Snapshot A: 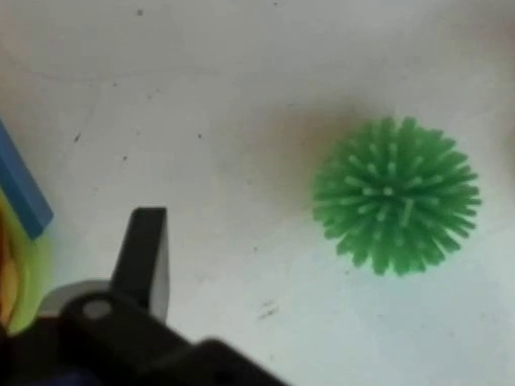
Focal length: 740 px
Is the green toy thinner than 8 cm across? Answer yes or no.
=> Yes.
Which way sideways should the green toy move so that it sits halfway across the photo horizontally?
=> left
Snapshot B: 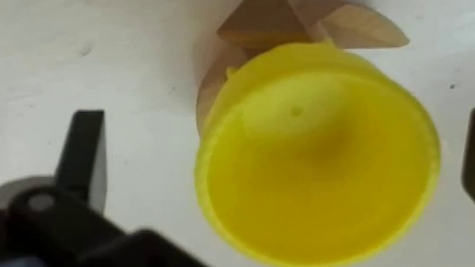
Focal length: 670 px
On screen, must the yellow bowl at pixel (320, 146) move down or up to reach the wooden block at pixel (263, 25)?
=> up
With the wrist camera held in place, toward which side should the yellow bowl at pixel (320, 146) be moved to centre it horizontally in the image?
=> left
